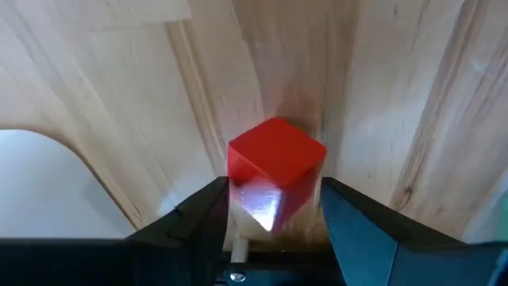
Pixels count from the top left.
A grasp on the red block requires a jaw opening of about 0.039 m.
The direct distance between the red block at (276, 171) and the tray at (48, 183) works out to 0.117 m.
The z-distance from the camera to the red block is 0.091 m.
